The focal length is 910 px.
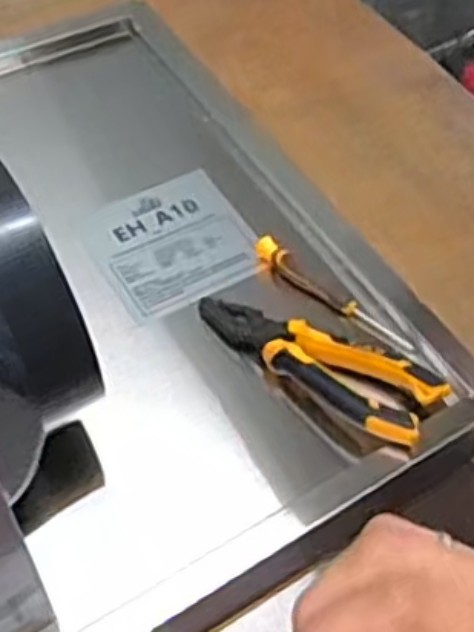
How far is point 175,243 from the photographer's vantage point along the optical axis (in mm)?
636

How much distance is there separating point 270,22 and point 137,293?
76.6 centimetres

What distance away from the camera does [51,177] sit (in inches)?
27.37

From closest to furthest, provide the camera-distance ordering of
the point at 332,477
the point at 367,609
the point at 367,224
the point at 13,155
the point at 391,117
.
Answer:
the point at 367,609
the point at 332,477
the point at 13,155
the point at 367,224
the point at 391,117

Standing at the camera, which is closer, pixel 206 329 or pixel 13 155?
pixel 206 329

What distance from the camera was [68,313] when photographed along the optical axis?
42.5cm

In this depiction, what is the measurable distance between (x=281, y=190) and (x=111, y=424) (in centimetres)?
20.4

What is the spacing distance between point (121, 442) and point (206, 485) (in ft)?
0.20

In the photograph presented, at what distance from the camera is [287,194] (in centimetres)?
65.6

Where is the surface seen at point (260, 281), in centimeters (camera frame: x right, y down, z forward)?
(1.6, -2.3, 61.6)

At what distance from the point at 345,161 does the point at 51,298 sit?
0.72 metres

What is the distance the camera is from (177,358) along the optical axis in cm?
60.9

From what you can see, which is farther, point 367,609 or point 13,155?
point 13,155

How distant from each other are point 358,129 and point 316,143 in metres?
0.06

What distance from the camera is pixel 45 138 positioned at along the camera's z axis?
0.72 meters

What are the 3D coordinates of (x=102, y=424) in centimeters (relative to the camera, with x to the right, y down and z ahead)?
(-8.7, 7.0, 60.7)

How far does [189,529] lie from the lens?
1.987ft

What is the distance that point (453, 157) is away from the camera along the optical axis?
1074mm

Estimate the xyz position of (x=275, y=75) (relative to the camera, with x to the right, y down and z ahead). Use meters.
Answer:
(0.051, -0.316, 1.191)

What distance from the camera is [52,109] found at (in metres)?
0.73

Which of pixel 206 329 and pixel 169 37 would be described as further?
pixel 169 37

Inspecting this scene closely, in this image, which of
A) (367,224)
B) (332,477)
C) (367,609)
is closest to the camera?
(367,609)

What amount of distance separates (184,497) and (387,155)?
0.62 m
